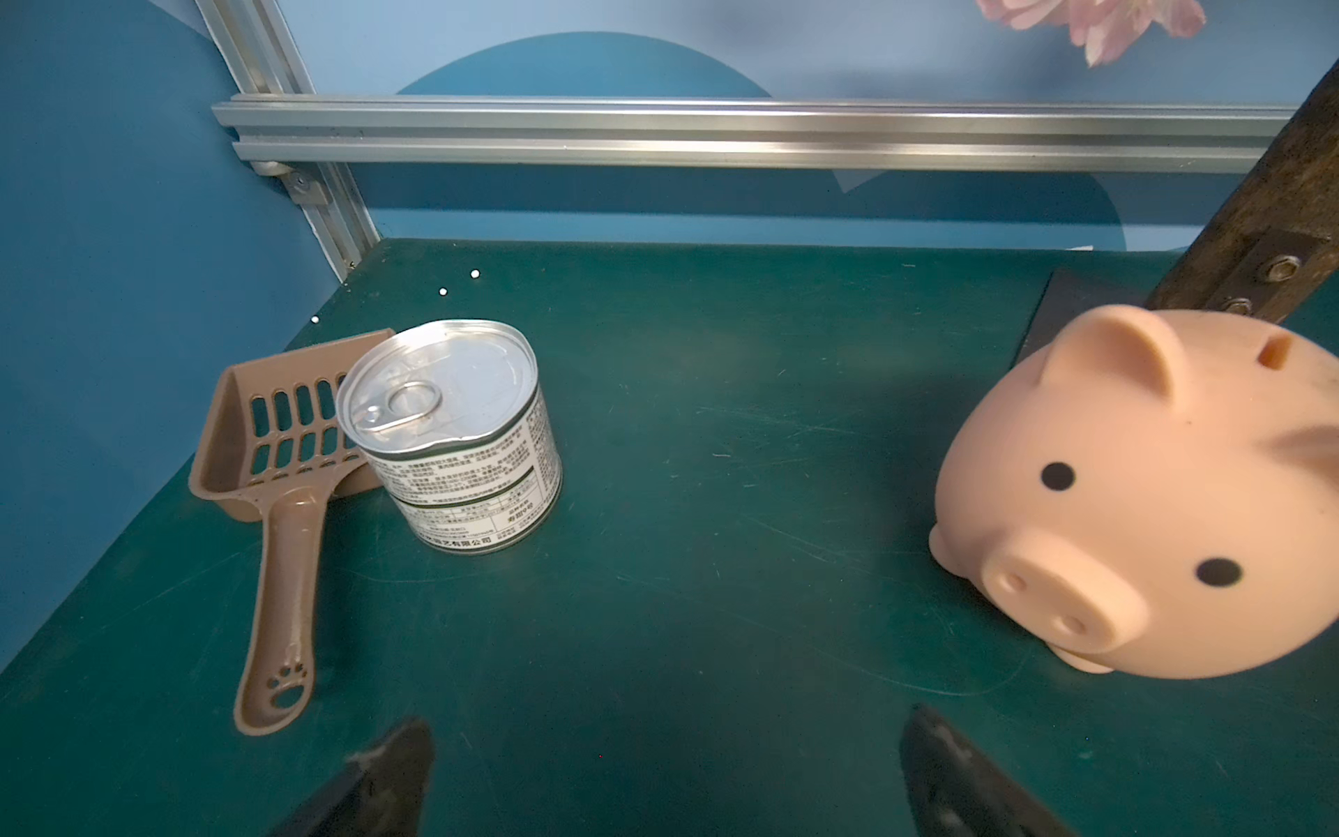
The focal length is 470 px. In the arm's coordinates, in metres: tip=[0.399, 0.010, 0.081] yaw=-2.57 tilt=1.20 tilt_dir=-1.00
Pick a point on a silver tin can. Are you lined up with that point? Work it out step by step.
Silver tin can: pixel (439, 402)
Where the gripper would land if lowered straight down: (664, 768)
Error right in the picture ≈ -0.081 m
Error up in the picture ≈ 0.096 m
Picture right, in the arm's axes = (cos(yaw), sin(yaw)) = (cos(-2.57), sin(-2.57)) = (-0.841, -0.541)
Picture up, in the arm's axes = (-sin(yaw), cos(yaw)) = (0.541, -0.841)
Move = error right × picture right + error up × picture up = -0.081 × (-0.841, -0.541) + 0.096 × (0.541, -0.841) = (0.120, -0.037) m
Goal = tip + move = (0.399, 0.010) + (0.120, -0.037) = (0.519, -0.027) m
Length of the move = √(0.120² + (-0.037)²) = 0.126 m
Lined up (within 0.02 m)? 0.126 ≥ 0.02, so no
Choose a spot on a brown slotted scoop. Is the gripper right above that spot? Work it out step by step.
Brown slotted scoop: pixel (276, 457)
Where the gripper would land if lowered straight down: (664, 768)
Error right in the picture ≈ -0.193 m
Error up in the picture ≈ 0.123 m
Picture right, in the arm's axes = (cos(yaw), sin(yaw)) = (cos(-2.57), sin(-2.57)) = (-0.841, -0.541)
Picture up, in the arm's axes = (-sin(yaw), cos(yaw)) = (0.541, -0.841)
Move = error right × picture right + error up × picture up = -0.193 × (-0.841, -0.541) + 0.123 × (0.541, -0.841) = (0.229, 0.001) m
Goal = tip + move = (0.399, 0.010) + (0.229, 0.001) = (0.628, 0.011) m
Length of the move = √(0.229² + 0.001²) = 0.229 m
Lined up (within 0.02 m)? 0.229 ≥ 0.02, so no
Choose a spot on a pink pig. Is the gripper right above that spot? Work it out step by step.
Pink pig: pixel (1137, 492)
Where the gripper would land if lowered straight down: (664, 768)
Error right in the picture ≈ 0.119 m
Error up in the picture ≈ 0.041 m
Picture right, in the arm's axes = (cos(yaw), sin(yaw)) = (cos(-2.57), sin(-2.57)) = (-0.841, -0.541)
Picture up, in the arm's axes = (-sin(yaw), cos(yaw)) = (0.541, -0.841)
Move = error right × picture right + error up × picture up = 0.119 × (-0.841, -0.541) + 0.041 × (0.541, -0.841) = (-0.078, -0.099) m
Goal = tip + move = (0.399, 0.010) + (-0.078, -0.099) = (0.321, -0.089) m
Length of the move = √((-0.078)² + (-0.099)²) = 0.126 m
Lined up (within 0.02 m)? 0.126 ≥ 0.02, so no
